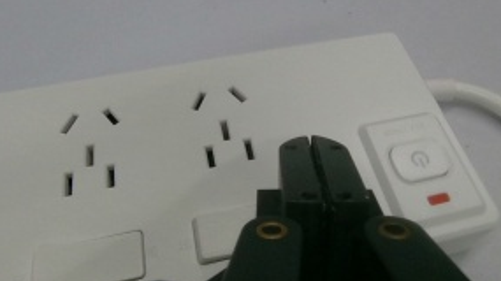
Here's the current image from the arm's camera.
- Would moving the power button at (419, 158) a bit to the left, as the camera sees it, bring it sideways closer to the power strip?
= yes
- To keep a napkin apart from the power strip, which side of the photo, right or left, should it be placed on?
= right
